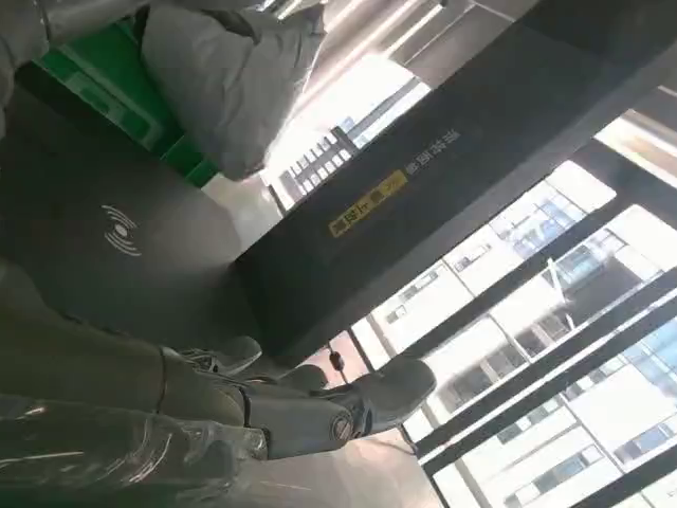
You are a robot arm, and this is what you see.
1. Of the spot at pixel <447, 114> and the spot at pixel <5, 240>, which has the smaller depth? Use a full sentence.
In the comparison between the spot at pixel <447, 114> and the spot at pixel <5, 240>, the closer to the camera is the spot at pixel <5, 240>.
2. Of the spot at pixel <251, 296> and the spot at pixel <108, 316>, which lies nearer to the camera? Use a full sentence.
Looking at the spot at pixel <251, 296> and the spot at pixel <108, 316>, the camera sits closer to the spot at pixel <108, 316>.
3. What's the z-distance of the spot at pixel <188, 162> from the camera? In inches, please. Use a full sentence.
The range from the camera to the spot at pixel <188, 162> is 25.1 inches.
